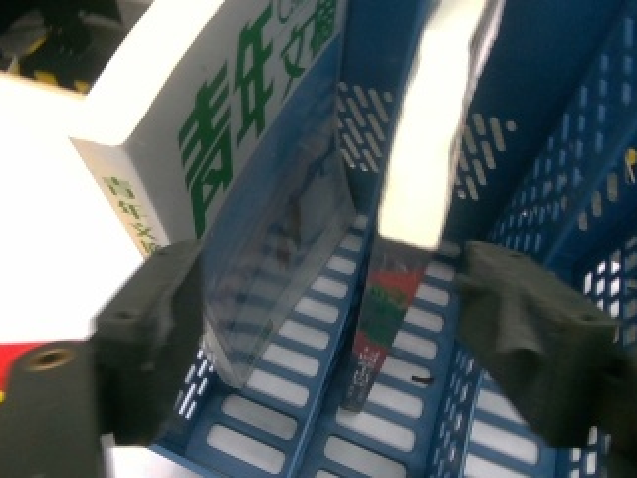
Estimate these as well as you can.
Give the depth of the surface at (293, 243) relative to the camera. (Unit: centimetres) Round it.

About 32 centimetres

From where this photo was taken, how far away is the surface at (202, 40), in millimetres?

About 133 millimetres

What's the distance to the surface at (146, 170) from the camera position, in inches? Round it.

About 5 inches

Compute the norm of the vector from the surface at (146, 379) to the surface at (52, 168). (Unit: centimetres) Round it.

About 45 centimetres

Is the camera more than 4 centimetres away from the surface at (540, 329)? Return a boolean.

True

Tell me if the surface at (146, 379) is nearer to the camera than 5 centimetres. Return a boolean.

False

